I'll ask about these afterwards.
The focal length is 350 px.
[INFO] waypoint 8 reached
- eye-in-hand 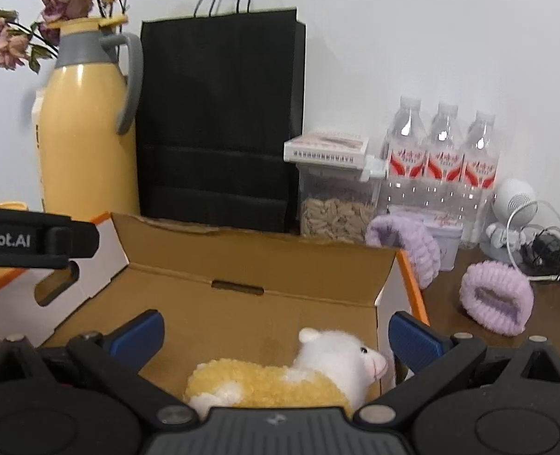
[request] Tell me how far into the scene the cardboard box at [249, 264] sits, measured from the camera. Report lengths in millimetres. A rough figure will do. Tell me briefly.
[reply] Roughly 361 millimeters.
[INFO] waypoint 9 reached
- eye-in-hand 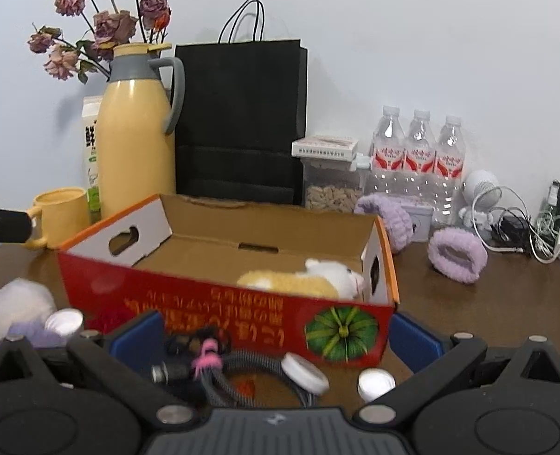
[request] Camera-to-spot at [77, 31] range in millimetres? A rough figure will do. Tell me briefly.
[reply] Somewhere near 707 millimeters.
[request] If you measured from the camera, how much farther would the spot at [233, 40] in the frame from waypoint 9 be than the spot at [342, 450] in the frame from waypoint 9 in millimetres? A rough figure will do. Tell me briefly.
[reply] Close to 605 millimeters.
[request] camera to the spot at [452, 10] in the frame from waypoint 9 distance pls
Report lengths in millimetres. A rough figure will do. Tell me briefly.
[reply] Maybe 532 millimeters.
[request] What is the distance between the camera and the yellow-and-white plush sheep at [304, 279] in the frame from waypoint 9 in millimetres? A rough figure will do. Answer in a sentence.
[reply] The yellow-and-white plush sheep at [304, 279] in the frame from waypoint 9 sits about 305 millimeters away.
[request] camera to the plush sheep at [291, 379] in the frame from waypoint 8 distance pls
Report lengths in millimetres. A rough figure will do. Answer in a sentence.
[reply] I'd say 181 millimeters.
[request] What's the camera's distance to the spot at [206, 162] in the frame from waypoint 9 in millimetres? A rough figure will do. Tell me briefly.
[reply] Roughly 637 millimeters.
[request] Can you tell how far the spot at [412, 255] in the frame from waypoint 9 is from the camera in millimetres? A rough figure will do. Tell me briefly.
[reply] 510 millimeters, roughly.
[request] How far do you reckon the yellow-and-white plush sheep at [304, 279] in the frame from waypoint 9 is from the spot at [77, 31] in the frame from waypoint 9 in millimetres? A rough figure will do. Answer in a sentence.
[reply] The distance is about 911 millimeters.
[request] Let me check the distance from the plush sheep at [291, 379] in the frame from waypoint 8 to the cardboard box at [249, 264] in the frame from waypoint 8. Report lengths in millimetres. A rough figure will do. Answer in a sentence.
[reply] My estimate is 190 millimeters.
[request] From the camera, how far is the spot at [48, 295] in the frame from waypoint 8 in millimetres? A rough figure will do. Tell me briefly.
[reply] Roughly 267 millimeters from the viewpoint.
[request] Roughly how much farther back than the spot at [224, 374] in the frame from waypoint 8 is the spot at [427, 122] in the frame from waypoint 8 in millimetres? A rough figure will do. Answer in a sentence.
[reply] It's 311 millimeters farther away.
